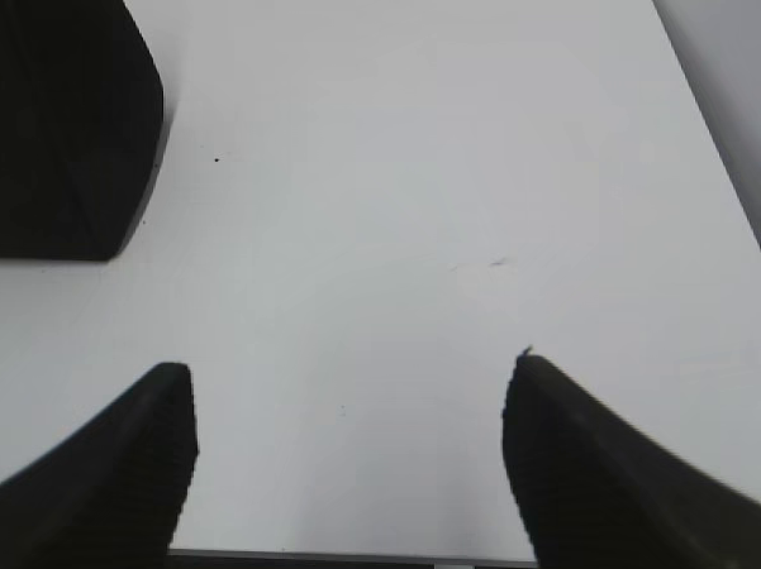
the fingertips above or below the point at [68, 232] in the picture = below
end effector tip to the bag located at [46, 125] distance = 28.6 cm
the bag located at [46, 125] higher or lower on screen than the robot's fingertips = higher
